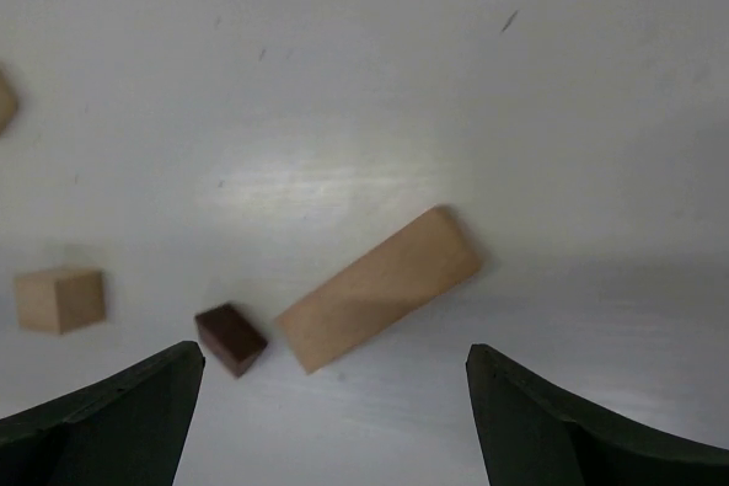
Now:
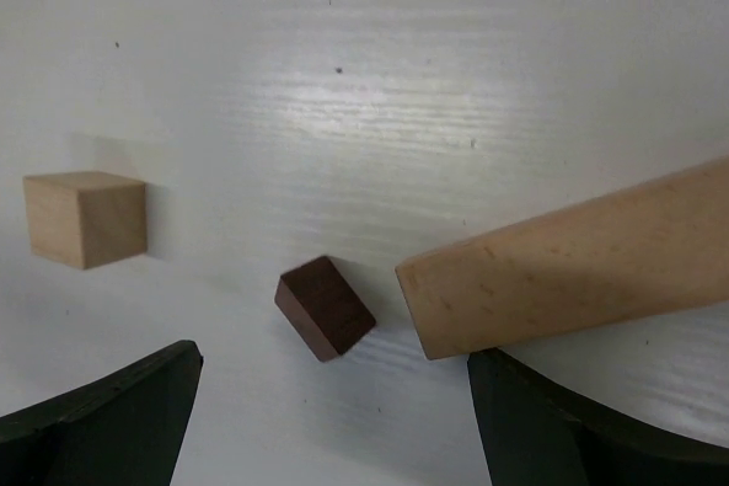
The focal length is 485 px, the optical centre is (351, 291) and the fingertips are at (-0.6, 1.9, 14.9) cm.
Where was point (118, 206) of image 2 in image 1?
[82, 288]
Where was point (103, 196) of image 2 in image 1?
[72, 282]
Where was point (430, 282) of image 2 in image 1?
[297, 322]
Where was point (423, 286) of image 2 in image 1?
[293, 326]
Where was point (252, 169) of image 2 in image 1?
[173, 252]
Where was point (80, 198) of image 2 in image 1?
[56, 285]
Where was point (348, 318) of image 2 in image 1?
[247, 339]
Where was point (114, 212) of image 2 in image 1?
[80, 293]
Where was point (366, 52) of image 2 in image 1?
[237, 170]
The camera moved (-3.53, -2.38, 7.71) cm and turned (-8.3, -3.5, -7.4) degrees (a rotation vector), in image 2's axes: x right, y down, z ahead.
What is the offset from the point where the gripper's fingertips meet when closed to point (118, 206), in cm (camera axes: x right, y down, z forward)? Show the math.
Same point in image 1: (82, 288)
Lens distortion: small
Corrected for the turn = (82, 288) rotated by (8.3, 3.5, 7.4) degrees = (123, 186)
Shift in y = 186 - 206 = -20 px
Pixels from centre = 186 - 291 = -105 px
Depth = (focal length * move down - pixels from centre * move ahead) / shift = (485 * (-2.38) - (-105) * 7.71) / (-20) = (-1154.3 - (-809.55)) / (-20) = -344.75 / (-20) = 17.2 cm
Right of the camera = (x - centre x) * depth / focal length = (118 - 351) * 17.2 / 485 = -8.3 cm
Down from the camera = (y - centre y) * depth / focal length = (206 - 291) * 17.2 / 485 = -3.0 cm
Offset = (right, down, depth) - fingertips = (-8.3, -3.0, 17.2) - (-0.6, 1.9, 14.9) = (-7.7, -4.9, 2.3) cm
Between the fingers? no
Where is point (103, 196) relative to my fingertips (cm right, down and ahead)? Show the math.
Same point in image 1: (72, 282)
Lens distortion: small
Corrected for the turn = (72, 282) rotated by (8.3, 3.5, 7.4) degrees = (113, 179)
Shift in y = 179 - 196 = -17 px
Pixels from centre = 179 - 291 = -112 px
Depth = (focal length * move down - pixels from centre * move ahead) / shift = (485 * (-2.38) - (-112) * 7.71) / (-17) = (-1154.3 - (-863.52)) / (-17) = -290.78 / (-17) = 17.1 cm
Right of the camera = (x - centre x) * depth / focal length = (103 - 351) * 17.1 / 485 = -8.7 cm
Down from the camera = (y - centre y) * depth / focal length = (196 - 291) * 17.1 / 485 = -3.3 cm
Offset = (right, down, depth) - fingertips = (-8.7, -3.3, 17.1) - (-0.6, 1.9, 14.9) = (-8.1, -5.2, 2.2) cm
Between the fingers? no
